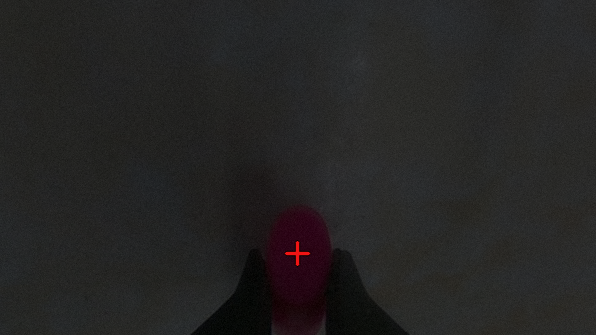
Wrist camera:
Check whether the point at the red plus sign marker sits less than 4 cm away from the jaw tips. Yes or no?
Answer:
Yes
